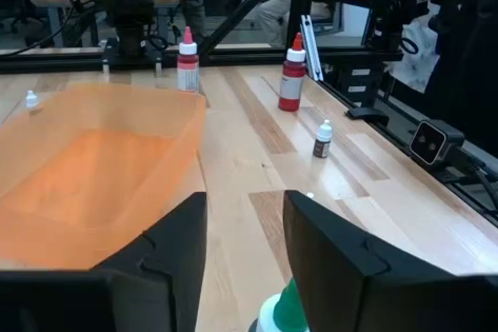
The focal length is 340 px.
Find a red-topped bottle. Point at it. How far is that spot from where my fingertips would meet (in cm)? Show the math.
Where the fingertips would meet: pixel (248, 208), depth ~ 11.0 cm
Red-topped bottle: pixel (293, 65), depth ~ 53.6 cm
Forward = object depth - fingertip depth = 53.6 - 11.0 = 42.6 cm
Right of the fingertips ~ 11.0 cm
Down from the fingertips ~ -15.0 cm
Distance = sqrt(forward**2 + right**2 + down**2) = sqrt(42.6**2 + 11.0**2 + (-15.0)**2) = 46.5 cm
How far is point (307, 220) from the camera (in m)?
0.082
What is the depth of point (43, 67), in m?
0.699
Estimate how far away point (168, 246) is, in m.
0.069
